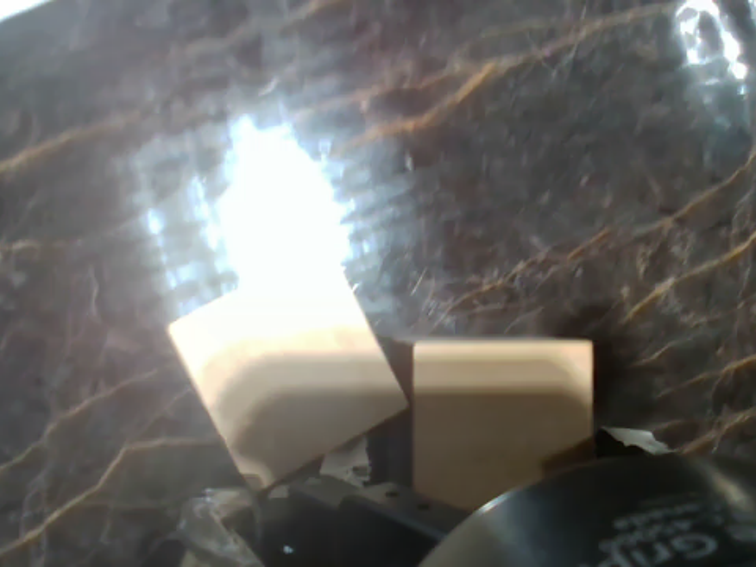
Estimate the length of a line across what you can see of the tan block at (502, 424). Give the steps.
Real span ≈ 4.9 cm
Edge pixels: (415, 424), (591, 424)
Span in pixels = 591 − 415 = 176 px
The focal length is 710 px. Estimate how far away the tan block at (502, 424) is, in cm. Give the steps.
Depth = focal length × real span ÷ span in pixels = 710 × 4.9 ÷ 176 = 19.8 cm
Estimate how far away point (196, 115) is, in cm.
23.5
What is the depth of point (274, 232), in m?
0.238
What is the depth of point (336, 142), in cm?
24.0
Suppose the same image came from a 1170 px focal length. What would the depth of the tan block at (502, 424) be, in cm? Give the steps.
Depth = focal length × real span ÷ span in pixels = 1170 × 4.9 ÷ 176 = 32.6 cm
